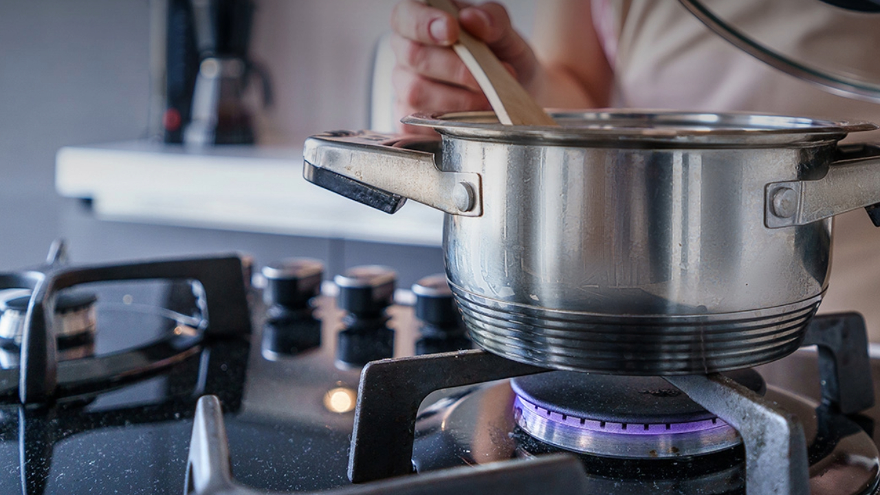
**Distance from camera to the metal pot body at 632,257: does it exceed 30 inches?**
no

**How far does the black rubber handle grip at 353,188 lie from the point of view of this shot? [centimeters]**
~51.4 centimeters

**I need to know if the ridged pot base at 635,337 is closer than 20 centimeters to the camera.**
no

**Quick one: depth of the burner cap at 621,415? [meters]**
~0.521 meters

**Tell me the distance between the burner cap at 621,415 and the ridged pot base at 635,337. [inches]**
~2.4 inches

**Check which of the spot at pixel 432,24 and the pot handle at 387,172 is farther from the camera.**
the spot at pixel 432,24

